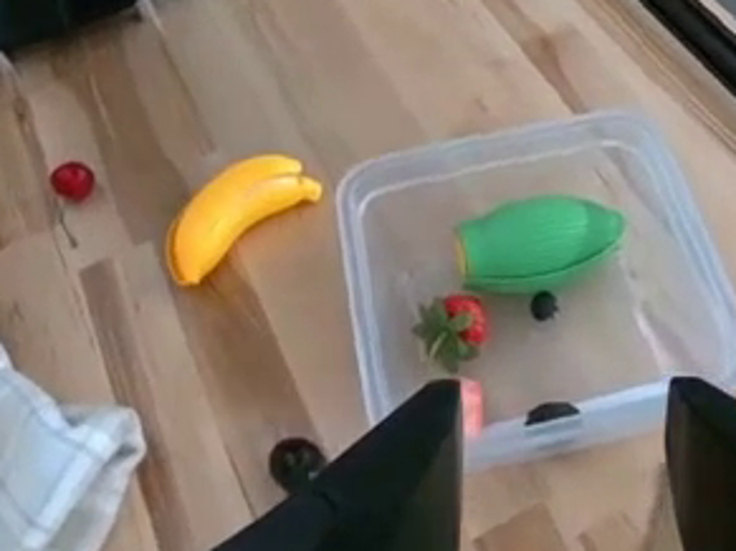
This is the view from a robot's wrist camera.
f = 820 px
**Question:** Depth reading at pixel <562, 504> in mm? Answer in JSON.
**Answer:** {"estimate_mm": 377}

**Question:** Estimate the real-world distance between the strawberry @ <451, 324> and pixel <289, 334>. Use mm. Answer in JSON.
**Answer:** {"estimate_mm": 97}

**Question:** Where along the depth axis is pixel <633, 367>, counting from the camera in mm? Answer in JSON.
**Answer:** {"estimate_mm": 406}

